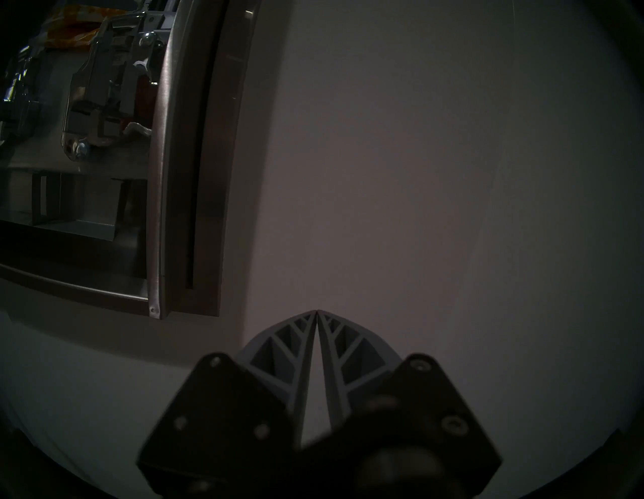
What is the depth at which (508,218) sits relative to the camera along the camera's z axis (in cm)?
23.5

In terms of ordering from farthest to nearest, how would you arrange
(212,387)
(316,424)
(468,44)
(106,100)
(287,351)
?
(316,424)
(468,44)
(106,100)
(287,351)
(212,387)

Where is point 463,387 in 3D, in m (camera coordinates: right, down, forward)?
(0.184, 0.177, 0.278)

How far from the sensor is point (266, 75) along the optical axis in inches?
7.35

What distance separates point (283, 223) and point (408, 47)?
7.66 inches

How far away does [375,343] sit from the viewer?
3.39 inches

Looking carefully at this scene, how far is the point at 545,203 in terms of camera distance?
0.236 meters

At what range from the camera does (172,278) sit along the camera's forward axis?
171 mm

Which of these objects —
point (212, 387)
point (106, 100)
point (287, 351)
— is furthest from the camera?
point (106, 100)

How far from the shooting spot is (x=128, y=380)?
0.224m

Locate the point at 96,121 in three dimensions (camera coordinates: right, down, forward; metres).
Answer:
(-0.137, -0.078, 0.122)

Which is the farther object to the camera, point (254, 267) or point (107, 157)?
point (254, 267)

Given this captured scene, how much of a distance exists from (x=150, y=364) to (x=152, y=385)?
0.093 ft

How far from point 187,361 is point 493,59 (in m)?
0.435

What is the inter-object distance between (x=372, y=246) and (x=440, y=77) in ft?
0.554

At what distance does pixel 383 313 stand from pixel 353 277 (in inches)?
2.03

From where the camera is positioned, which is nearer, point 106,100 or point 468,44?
point 106,100

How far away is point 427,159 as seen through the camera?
215mm

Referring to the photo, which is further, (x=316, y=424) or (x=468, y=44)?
(x=316, y=424)

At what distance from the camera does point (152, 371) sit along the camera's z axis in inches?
8.89

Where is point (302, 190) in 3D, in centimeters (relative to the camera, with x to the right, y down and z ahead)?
(-1.3, -4.9, 21.0)

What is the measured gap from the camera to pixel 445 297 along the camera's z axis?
248 millimetres

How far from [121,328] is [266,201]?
189mm
